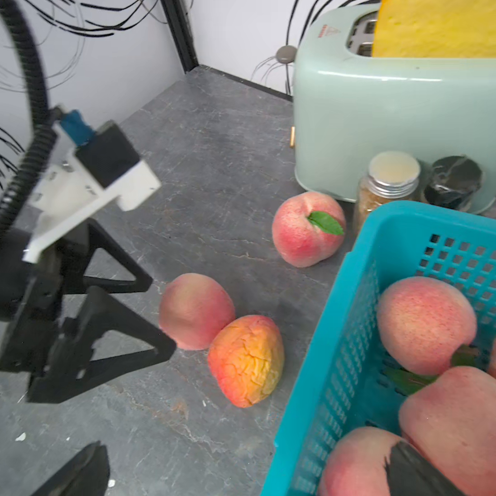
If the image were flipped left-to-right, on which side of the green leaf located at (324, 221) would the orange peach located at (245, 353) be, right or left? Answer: right
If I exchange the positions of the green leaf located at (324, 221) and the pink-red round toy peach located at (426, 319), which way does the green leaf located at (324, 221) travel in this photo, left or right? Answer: right
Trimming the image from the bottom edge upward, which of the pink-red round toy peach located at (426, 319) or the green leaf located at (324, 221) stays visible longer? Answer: the green leaf
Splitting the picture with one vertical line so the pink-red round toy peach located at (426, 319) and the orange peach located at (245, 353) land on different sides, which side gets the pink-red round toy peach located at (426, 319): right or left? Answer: right
